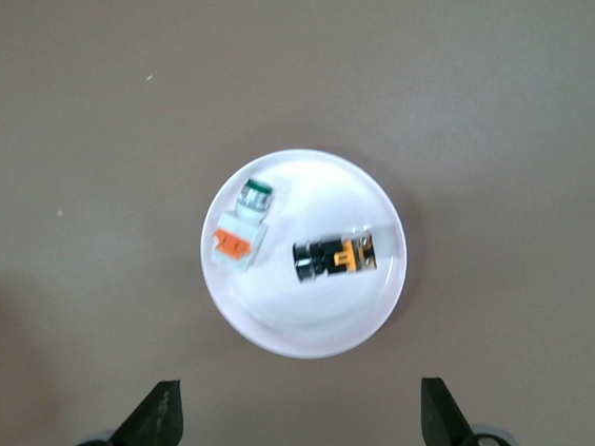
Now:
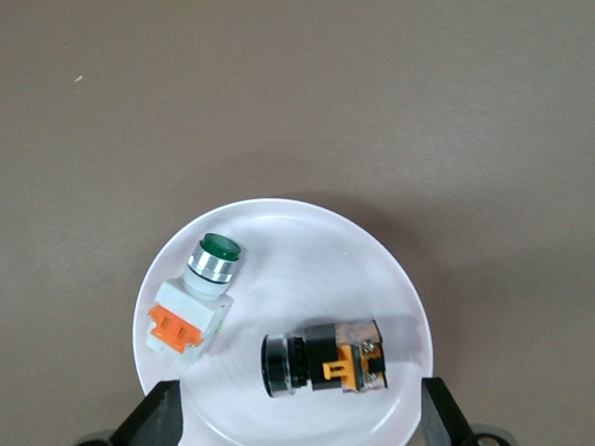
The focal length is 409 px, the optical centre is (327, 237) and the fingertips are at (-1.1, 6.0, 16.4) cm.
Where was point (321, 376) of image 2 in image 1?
[333, 264]
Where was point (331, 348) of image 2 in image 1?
[338, 244]
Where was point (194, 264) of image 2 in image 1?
[242, 199]
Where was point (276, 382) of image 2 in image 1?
[304, 271]
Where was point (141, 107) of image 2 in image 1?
[196, 93]
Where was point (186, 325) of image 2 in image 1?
[240, 241]
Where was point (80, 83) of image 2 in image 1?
[150, 81]
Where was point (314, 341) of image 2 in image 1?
[326, 242]
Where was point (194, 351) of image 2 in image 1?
[244, 260]
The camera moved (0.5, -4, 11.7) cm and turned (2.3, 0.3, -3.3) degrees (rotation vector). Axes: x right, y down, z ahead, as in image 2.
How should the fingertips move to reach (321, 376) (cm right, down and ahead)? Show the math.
Match in image 1: (333, 264)
Lens distortion: small
Corrected for the turn = (333, 264) rotated by (-2.3, -0.3, 3.3) degrees = (329, 281)
Disparity in y = 281 - 376 = -95 px
Pixels from centre = 281 - 237 = 44 px
Depth = (focal length * move down - pixels from centre * move ahead) / disparity = (409 * (-4) - 44 * 11.7) / (-95) = (-1636 - 514.8) / (-95) = -2150.8 / (-95) = 22.6 cm
Right of the camera = (x - centre x) * depth / focal length = (321 - 327) * 22.6 / 409 = -0.3 cm
Down from the camera = (y - centre y) * depth / focal length = (376 - 237) * 22.6 / 409 = 7.7 cm
Offset = (right, down, depth) - fingertips = (-0.3, 7.7, 22.6) - (-1.1, 6.0, 16.4) = (0.8, 1.7, 6.2) cm
If I closed now, would that point be between the fingertips? no
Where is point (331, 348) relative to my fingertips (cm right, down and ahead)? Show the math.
Match in image 1: (338, 244)
Lens distortion: small
Corrected for the turn = (338, 244) rotated by (-2.3, -0.3, 3.3) degrees = (335, 261)
Disparity in y = 261 - 348 = -87 px
Pixels from centre = 261 - 237 = 24 px
Depth = (focal length * move down - pixels from centre * move ahead) / disparity = (409 * (-4) - 24 * 11.7) / (-87) = (-1636 - 280.8) / (-87) = -1916.8 / (-87) = 22.0 cm
Right of the camera = (x - centre x) * depth / focal length = (331 - 327) * 22.0 / 409 = 0.2 cm
Down from the camera = (y - centre y) * depth / focal length = (348 - 237) * 22.0 / 409 = 6.0 cm
Offset = (right, down, depth) - fingertips = (0.2, 6.0, 22.0) - (-1.1, 6.0, 16.4) = (1.3, 0.0, 5.6) cm
If I closed now, would that point be between the fingertips? no
